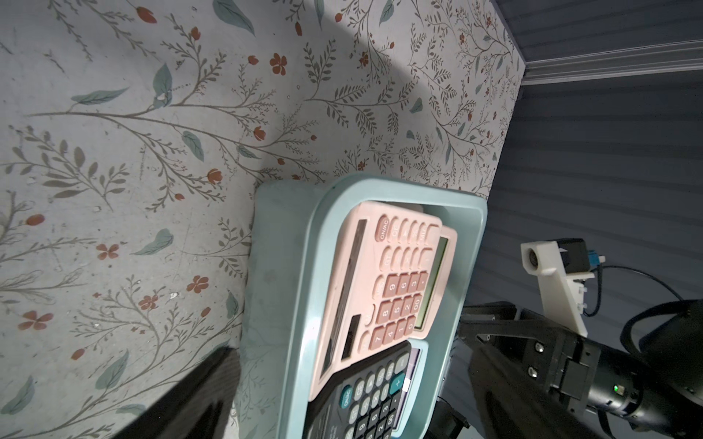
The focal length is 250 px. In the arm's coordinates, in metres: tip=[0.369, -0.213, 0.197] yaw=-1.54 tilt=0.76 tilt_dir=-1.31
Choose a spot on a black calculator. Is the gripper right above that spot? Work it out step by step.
Black calculator: pixel (352, 410)
Where the gripper would land: (297, 308)
Offset right in the picture ≈ 0.050 m
Offset up in the picture ≈ -0.126 m
Picture right, in the arm's axes = (cos(yaw), sin(yaw)) = (cos(-1.54), sin(-1.54)) = (0.031, -1.000)
Picture up, in the arm's axes = (-sin(yaw), cos(yaw)) = (1.000, 0.031)
Move = offset right × picture right + offset up × picture up = 0.050 × (0.031, -1.000) + (-0.126) × (1.000, 0.031) = (-0.124, -0.054) m
New position = tip + move = (0.369, -0.213) + (-0.124, -0.054) = (0.245, -0.267) m
Length of the move = √((-0.124)² + (-0.054)²) = 0.135 m
Lined up (within 0.02 m)? 0.135 ≥ 0.02, so no
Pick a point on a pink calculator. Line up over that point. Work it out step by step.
Pink calculator: pixel (394, 252)
Where the gripper would land: (297, 308)
Offset right in the picture ≈ 0.091 m
Offset up in the picture ≈ -0.004 m
Picture right, in the arm's axes = (cos(yaw), sin(yaw)) = (cos(-1.54), sin(-1.54)) = (0.031, -1.000)
Picture up, in the arm's axes = (-sin(yaw), cos(yaw)) = (1.000, 0.031)
Move = offset right × picture right + offset up × picture up = 0.091 × (0.031, -1.000) + (-0.004) × (1.000, 0.031) = (-0.001, -0.091) m
New position = tip + move = (0.369, -0.213) + (-0.001, -0.091) = (0.368, -0.304) m
Length of the move = √((-0.001)² + (-0.091)²) = 0.091 m
Lined up before the move (within 0.02 m)? 0.091 ≥ 0.02, so no
